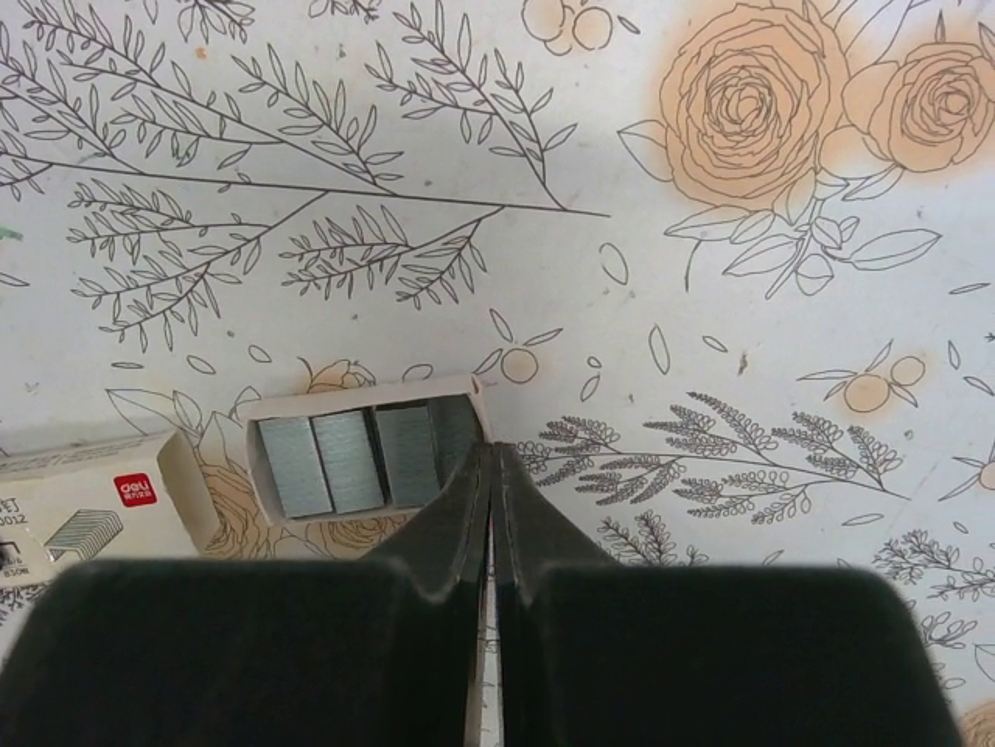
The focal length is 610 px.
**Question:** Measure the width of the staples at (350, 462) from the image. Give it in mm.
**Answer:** 13 millimeters

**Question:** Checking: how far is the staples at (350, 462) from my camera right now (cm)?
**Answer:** About 15 centimeters from the camera.

